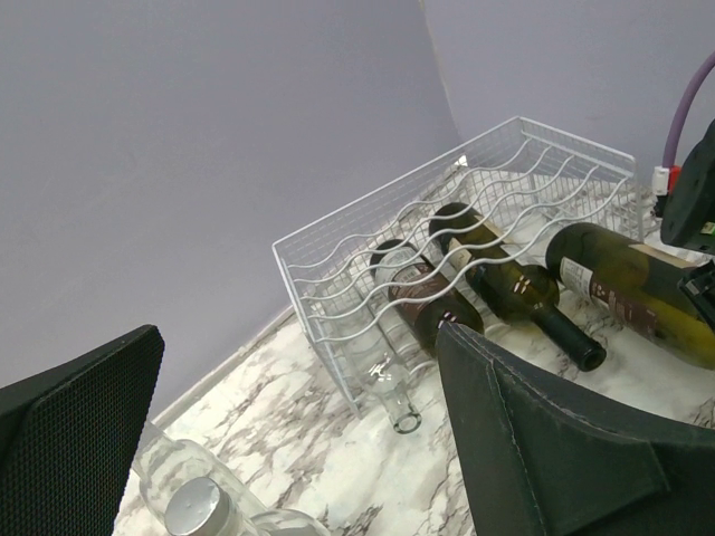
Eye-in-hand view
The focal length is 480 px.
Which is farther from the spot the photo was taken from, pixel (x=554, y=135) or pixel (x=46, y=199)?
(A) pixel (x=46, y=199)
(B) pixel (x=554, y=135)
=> B
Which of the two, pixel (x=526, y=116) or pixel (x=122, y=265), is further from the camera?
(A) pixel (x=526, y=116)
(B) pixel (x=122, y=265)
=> A
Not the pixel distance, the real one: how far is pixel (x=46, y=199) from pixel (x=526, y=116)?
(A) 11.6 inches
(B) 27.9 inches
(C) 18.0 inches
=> B
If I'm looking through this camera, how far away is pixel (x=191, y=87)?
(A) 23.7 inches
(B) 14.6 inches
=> A
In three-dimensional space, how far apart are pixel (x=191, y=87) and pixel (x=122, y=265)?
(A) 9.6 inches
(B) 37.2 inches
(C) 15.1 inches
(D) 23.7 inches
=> A
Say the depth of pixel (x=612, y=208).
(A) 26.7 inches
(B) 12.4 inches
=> A
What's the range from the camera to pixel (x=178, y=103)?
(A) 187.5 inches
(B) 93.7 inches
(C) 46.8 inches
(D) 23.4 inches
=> D
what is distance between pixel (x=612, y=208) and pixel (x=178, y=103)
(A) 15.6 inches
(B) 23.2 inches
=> B
